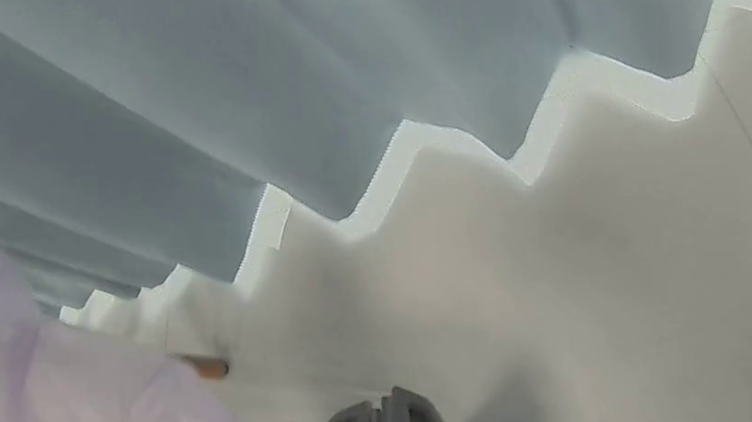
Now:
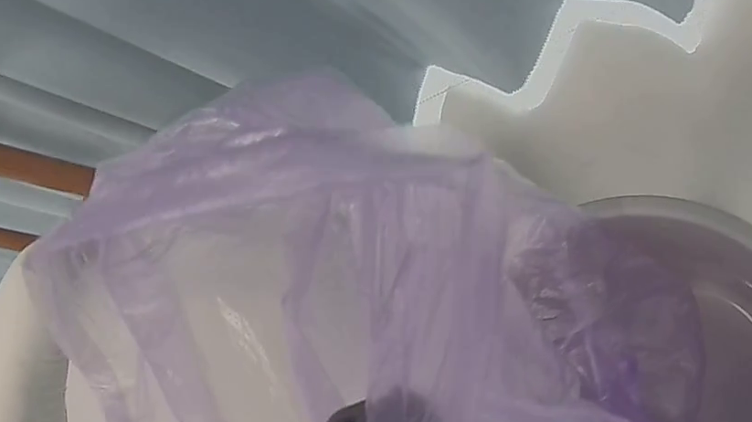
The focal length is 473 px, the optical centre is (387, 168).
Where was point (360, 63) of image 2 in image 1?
[187, 184]
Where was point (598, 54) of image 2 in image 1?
[434, 182]
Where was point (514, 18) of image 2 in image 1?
[338, 148]
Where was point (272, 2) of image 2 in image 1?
[84, 126]
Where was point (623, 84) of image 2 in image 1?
[455, 218]
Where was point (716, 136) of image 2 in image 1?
[545, 284]
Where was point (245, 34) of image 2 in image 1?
[54, 160]
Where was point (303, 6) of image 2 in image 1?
[120, 129]
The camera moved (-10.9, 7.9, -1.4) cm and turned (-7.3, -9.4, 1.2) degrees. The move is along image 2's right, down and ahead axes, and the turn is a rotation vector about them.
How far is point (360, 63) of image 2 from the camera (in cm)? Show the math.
In image 1: (187, 184)
Lens distortion: too large to triangulate
Depth by eye ≈ 55.9 cm
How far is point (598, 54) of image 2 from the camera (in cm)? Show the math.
In image 1: (434, 182)
Lens distortion: too large to triangulate
Depth by eye ≈ 50.7 cm
